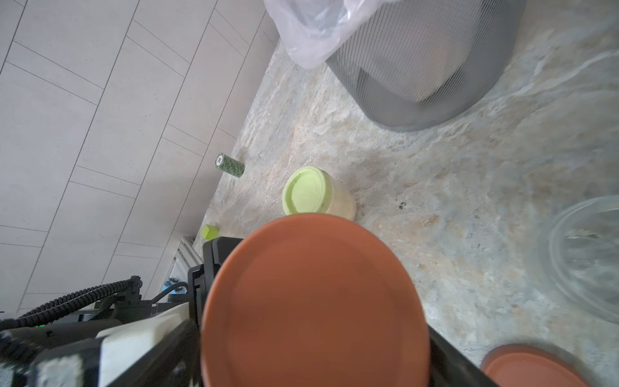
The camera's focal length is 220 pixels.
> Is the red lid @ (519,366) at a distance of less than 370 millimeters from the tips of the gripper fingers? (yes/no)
yes
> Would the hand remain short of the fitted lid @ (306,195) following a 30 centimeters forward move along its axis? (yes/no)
no
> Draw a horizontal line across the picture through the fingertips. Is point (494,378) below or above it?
below
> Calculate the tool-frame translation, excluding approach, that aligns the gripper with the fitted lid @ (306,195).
right by 7 millimeters, down by 43 millimeters
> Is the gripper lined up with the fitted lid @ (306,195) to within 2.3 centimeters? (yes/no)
no
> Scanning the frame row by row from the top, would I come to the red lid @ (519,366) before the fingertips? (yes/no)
no
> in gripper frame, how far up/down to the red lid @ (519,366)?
down by 144 millimeters
